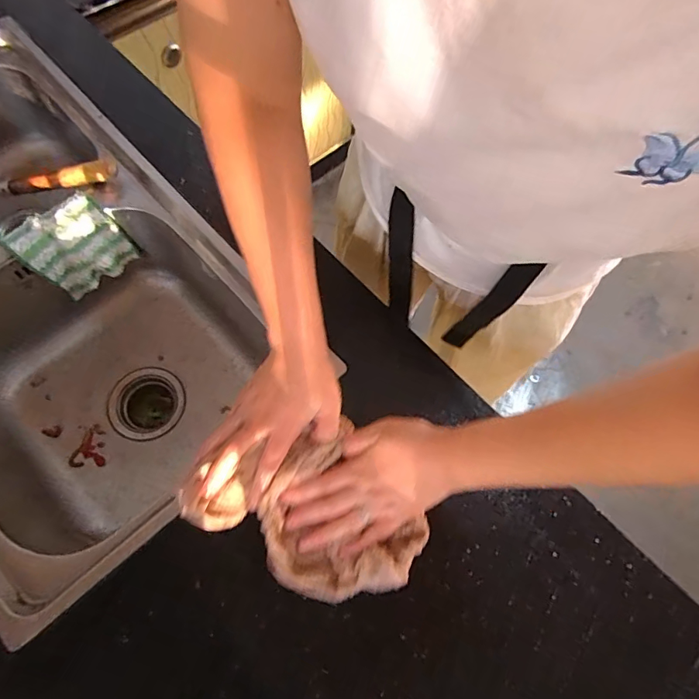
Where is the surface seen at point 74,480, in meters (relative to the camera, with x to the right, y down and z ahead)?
(-0.376, 0.179, 0.614)

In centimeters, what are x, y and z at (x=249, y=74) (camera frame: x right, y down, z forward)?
(-7.0, -19.0, 32.0)

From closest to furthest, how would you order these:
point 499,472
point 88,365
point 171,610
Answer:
point 499,472 → point 171,610 → point 88,365

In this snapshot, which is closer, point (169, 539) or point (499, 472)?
point (499, 472)

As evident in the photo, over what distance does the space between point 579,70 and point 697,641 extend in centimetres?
50.5

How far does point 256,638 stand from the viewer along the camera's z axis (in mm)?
402

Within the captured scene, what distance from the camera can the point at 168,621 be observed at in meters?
0.400

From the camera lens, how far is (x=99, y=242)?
0.600m

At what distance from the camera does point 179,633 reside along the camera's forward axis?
39.8 centimetres

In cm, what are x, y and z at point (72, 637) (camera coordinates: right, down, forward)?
(-24.2, 25.0, 38.8)

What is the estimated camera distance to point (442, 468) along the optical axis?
1.312 feet

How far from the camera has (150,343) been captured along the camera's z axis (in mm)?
687

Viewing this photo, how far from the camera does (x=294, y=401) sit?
1.431 feet

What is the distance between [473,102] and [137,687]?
0.494 meters

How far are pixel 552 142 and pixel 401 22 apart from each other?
0.306 feet

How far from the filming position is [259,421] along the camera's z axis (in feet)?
1.418

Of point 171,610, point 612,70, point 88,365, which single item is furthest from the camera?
point 88,365

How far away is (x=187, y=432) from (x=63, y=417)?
0.577 ft

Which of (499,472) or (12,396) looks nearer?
(499,472)

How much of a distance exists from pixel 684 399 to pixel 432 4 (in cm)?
24.8

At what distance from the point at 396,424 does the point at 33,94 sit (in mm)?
750

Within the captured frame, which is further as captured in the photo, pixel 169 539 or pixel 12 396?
pixel 12 396

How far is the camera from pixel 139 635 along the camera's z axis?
0.394 m
